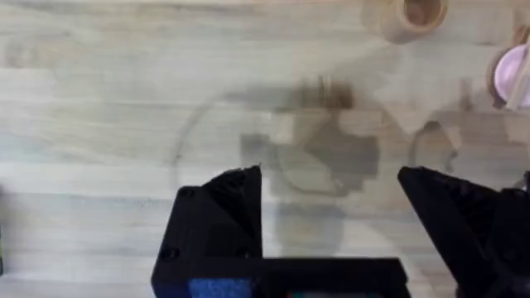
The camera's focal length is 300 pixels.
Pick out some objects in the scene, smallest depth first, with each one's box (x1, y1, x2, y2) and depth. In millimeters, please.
- brown cardboard tube: [380, 0, 447, 43]; 359 mm
- pink cup: [494, 45, 530, 107]; 407 mm
- wooden stick: [506, 36, 530, 110]; 409 mm

